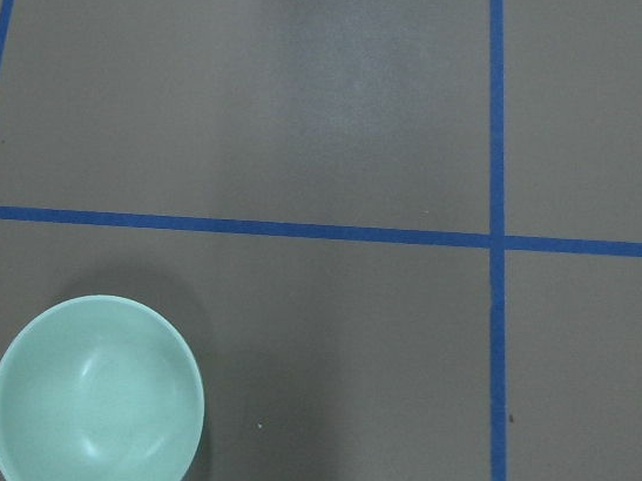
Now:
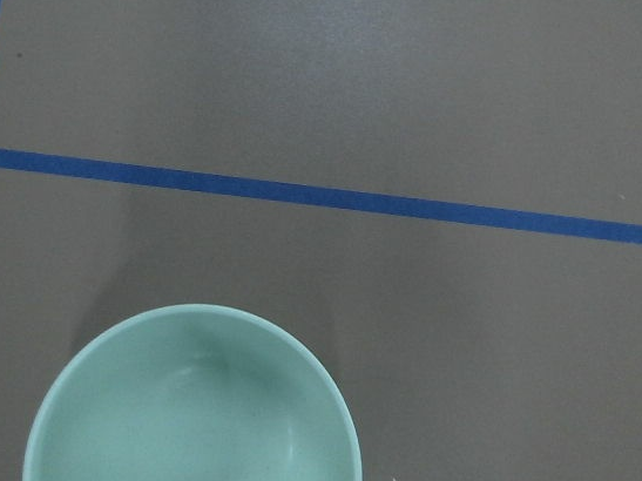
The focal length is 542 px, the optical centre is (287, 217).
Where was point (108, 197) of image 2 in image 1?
[60, 234]
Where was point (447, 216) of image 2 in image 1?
[295, 233]
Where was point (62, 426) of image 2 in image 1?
[16, 382]
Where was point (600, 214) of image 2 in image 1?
[409, 225]
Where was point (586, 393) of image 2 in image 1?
[402, 359]
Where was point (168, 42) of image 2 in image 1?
[100, 126]
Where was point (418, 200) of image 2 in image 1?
[274, 222]
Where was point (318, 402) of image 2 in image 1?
[185, 363]
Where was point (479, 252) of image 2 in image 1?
[319, 258]
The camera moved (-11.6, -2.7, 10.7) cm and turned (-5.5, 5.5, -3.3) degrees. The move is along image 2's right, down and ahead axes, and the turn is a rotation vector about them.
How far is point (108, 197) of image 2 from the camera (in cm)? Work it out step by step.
In image 1: (60, 234)
Lens distortion: small
Corrected for the turn = (60, 234) rotated by (5.5, -5.5, 3.3) degrees = (-4, 166)
Parallax in x = -4 - 108 = -112 px
Pixels from centre = -4 - 287 = -291 px
Depth = (focal length * move right - pixels from centre * move ahead) / parallax = (542 * (-11.6) - (-291) * 10.7) / (-112) = (-6287.2 - (-3113.7)) / (-112) = -3173.5 / (-112) = 28.3 cm
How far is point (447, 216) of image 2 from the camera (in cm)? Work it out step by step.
In image 1: (295, 233)
Lens distortion: small
Corrected for the turn = (295, 233) rotated by (5.5, -5.5, 3.3) degrees = (243, 180)
Parallax in x = 243 - 447 = -204 px
Pixels from centre = 243 - 287 = -44 px
Depth = (focal length * move right - pixels from centre * move ahead) / parallax = (542 * (-11.6) - (-44) * 10.7) / (-204) = (-6287.2 - (-470.8)) / (-204) = -5816.4 / (-204) = 28.5 cm
